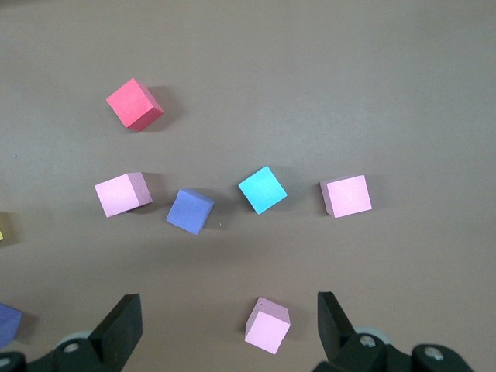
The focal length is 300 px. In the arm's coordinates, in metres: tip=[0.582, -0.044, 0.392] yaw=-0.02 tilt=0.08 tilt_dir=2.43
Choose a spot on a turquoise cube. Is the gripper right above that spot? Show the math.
Turquoise cube: pixel (262, 189)
Spot straight below the gripper: (254, 210)
Offset right in the image ≈ 0.013 m
Offset up in the image ≈ 0.035 m
Image right, in the arm's axes = (cos(yaw), sin(yaw)) = (cos(-0.02), sin(-0.02)) = (1.000, -0.020)
Image up, in the arm's axes = (-sin(yaw), cos(yaw)) = (0.020, 1.000)
Move = offset right × image right + offset up × image up = 0.013 × (1.000, -0.020) + 0.035 × (0.020, 1.000) = (0.014, 0.035) m
New position = tip + move = (0.582, -0.044) + (0.014, 0.035) = (0.596, -0.009) m
Length of the move = √(0.014² + 0.035²) = 0.038 m
Lined up (within 0.02 m)? 0.038 ≥ 0.02, so no
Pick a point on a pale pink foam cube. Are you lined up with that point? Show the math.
Pale pink foam cube: pixel (125, 193)
Spot straight below the gripper: (254, 210)
Offset right in the image ≈ -0.218 m
Offset up in the image ≈ 0.032 m
Image right, in the arm's axes = (cos(yaw), sin(yaw)) = (cos(-0.02), sin(-0.02)) = (1.000, -0.020)
Image up, in the arm's axes = (-sin(yaw), cos(yaw)) = (0.020, 1.000)
Move = offset right × image right + offset up × image up = -0.218 × (1.000, -0.020) + 0.032 × (0.020, 1.000) = (-0.217, 0.036) m
New position = tip + move = (0.582, -0.044) + (-0.217, 0.036) = (0.365, -0.008) m
Length of the move = √((-0.217)² + 0.036²) = 0.220 m
Lined up (within 0.02 m)? 0.220 ≥ 0.02, so no
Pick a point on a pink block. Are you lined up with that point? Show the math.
Pink block: pixel (133, 102)
Spot straight below the gripper: (254, 210)
Offset right in the image ≈ -0.198 m
Offset up in the image ≈ 0.182 m
Image right, in the arm's axes = (cos(yaw), sin(yaw)) = (cos(-0.02), sin(-0.02)) = (1.000, -0.020)
Image up, in the arm's axes = (-sin(yaw), cos(yaw)) = (0.020, 1.000)
Move = offset right × image right + offset up × image up = -0.198 × (1.000, -0.020) + 0.182 × (0.020, 1.000) = (-0.194, 0.186) m
New position = tip + move = (0.582, -0.044) + (-0.194, 0.186) = (0.388, 0.142) m
Length of the move = √((-0.194)² + 0.186²) = 0.269 m
Lined up (within 0.02 m)? 0.269 ≥ 0.02, so no
